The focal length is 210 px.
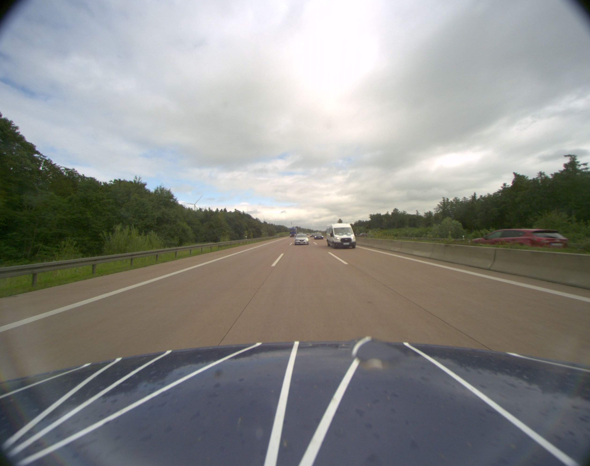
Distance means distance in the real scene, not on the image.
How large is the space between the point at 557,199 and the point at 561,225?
173 feet

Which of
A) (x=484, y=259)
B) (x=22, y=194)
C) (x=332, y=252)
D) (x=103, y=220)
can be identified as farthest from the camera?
(x=22, y=194)

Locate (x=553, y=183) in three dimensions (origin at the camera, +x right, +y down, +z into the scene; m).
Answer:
(87.47, -16.57, 71.04)

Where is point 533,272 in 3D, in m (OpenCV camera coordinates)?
(7.08, 1.16, 6.22)

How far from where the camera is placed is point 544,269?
5.92m

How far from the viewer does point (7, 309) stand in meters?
5.28

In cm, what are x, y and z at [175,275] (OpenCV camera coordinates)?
(-509, 182, 911)

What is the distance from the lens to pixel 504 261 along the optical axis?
713 centimetres

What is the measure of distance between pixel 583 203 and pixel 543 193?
12.2 m

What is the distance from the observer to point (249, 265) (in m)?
11.3

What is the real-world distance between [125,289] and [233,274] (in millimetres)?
3518

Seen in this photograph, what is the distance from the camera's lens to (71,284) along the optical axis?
8130 millimetres

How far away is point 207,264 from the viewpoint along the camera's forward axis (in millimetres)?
12282

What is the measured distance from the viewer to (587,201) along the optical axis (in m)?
64.0

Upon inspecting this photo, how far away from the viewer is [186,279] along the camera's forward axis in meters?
8.32

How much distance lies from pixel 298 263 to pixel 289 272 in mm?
2333

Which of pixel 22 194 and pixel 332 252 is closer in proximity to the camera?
pixel 332 252

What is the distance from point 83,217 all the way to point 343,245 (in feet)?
129

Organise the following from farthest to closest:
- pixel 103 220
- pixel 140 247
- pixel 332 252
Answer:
pixel 103 220
pixel 140 247
pixel 332 252

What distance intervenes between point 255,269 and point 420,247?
9.42 meters

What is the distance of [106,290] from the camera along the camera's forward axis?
6835mm

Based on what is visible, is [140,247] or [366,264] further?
[140,247]

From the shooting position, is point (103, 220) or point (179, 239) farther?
point (179, 239)
